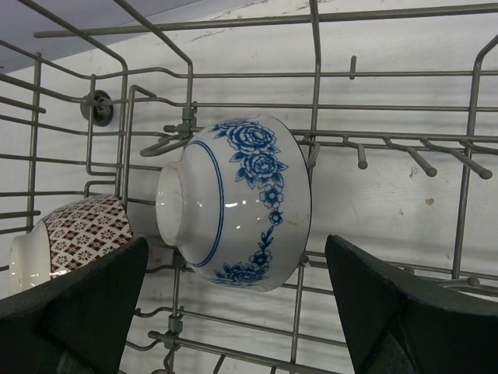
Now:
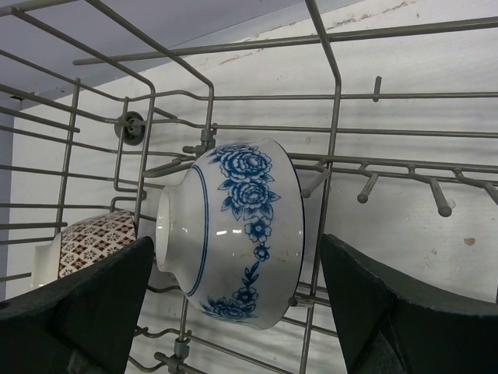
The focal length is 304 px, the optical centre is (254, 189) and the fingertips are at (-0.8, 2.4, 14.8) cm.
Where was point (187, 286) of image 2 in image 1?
[200, 256]
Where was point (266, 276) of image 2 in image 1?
[279, 239]
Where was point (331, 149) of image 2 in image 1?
[313, 124]
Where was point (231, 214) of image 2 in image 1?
[246, 184]
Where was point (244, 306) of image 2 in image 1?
[258, 269]
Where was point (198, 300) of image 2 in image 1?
[211, 268]
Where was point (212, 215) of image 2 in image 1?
[227, 186]
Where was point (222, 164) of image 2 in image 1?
[229, 138]
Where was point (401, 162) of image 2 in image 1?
[377, 134]
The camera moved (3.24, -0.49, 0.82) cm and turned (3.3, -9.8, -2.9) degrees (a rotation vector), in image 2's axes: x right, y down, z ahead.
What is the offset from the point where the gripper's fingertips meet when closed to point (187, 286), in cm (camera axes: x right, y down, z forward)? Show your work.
Same point in image 1: (200, 256)
Lens distortion: small
Corrected for the turn = (200, 256) rotated by (-3.3, 9.8, 2.9) degrees = (248, 272)
Parallax in x = 248 − 187 = 61 px
Pixels from centre = 248 − 254 = -6 px
Depth = (focal length × move right − pixels from centre × move ahead) ÷ parallax = (304 × 3.24 − (-6) × 0.82) ÷ 61 = (984.96 − (-4.92)) ÷ 61 = 989.88 ÷ 61 = 16.2 cm
Right of the camera = (x − centre x) × depth ÷ focal length = (187 − 254) × 16.2 ÷ 304 = -3.6 cm
Down from the camera = (y − centre y) × depth ÷ focal length = (286 − 189) × 16.2 ÷ 304 = 5.2 cm
Offset = (right, down, depth) − fingertips = (-3.6, 5.2, 16.2) − (-0.8, 2.4, 14.8) = (-2.8, 2.8, 1.4) cm
Between the fingers? no
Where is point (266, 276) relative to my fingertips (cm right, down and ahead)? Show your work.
Same point in image 1: (279, 239)
Lens distortion: small
Corrected for the turn = (279, 239) rotated by (-3.3, 9.8, 2.9) degrees = (330, 262)
Parallax in x = 330 − 266 = 64 px
Pixels from centre = 330 − 254 = 76 px
Depth = (focal length × move right − pixels from centre × move ahead) ÷ parallax = (304 × 3.24 − 76 × 0.82) ÷ 64 = (984.96 − 62.32) ÷ 64 = 922.64 ÷ 64 = 14.4 cm
Right of the camera = (x − centre x) × depth ÷ focal length = (266 − 254) × 14.4 ÷ 304 = 0.6 cm
Down from the camera = (y − centre y) × depth ÷ focal length = (276 − 189) × 14.4 ÷ 304 = 4.1 cm
Offset = (right, down, depth) − fingertips = (0.6, 4.1, 14.4) − (-0.8, 2.4, 14.8) = (1.4, 1.7, -0.4) cm
Between the fingers? yes
